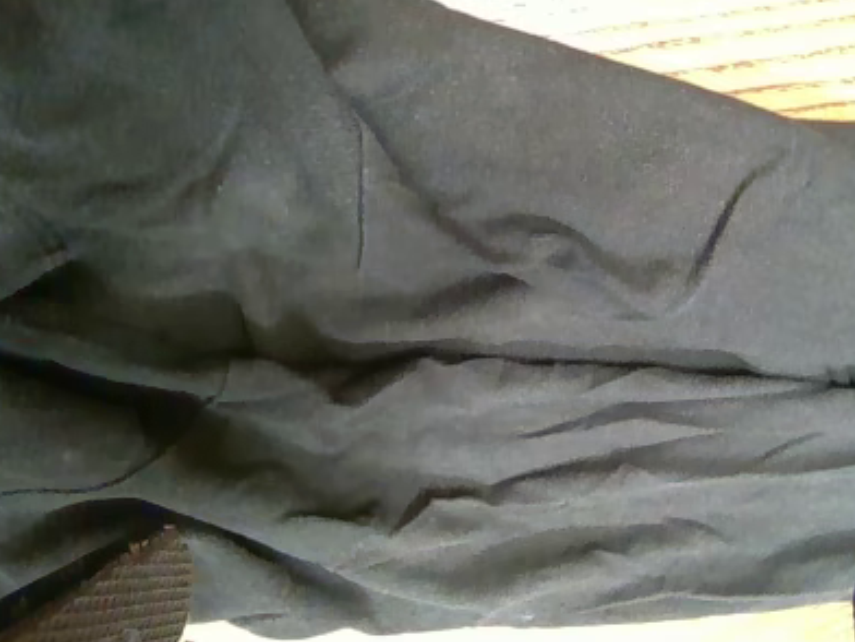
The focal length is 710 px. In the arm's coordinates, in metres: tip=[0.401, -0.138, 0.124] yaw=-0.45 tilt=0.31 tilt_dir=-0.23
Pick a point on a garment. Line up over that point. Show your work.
Garment: at (537, 341)
Going straight down, the gripper lands at: (395, 268)
Offset right in the picture ~ 0.044 m
Offset up in the picture ~ -0.029 m
Picture right, in the arm's axes = (cos(yaw), sin(yaw)) = (cos(-0.45), sin(-0.45)) = (0.900, -0.435)
Picture up, in the arm's axes = (-sin(yaw), cos(yaw)) = (0.435, 0.900)
Move = offset right * picture right + offset up * picture up = 0.044 * (0.900, -0.435) + (-0.029) * (0.435, 0.900) = (0.027, -0.045) m
Goal = tip + move = (0.401, -0.138) + (0.027, -0.045) = (0.428, -0.183) m
Length of the move = sqrt(0.027**2 + (-0.045)**2) = 0.052 m
Lined up before moving (within 0.02 m)? 0.052 >= 0.02, so no
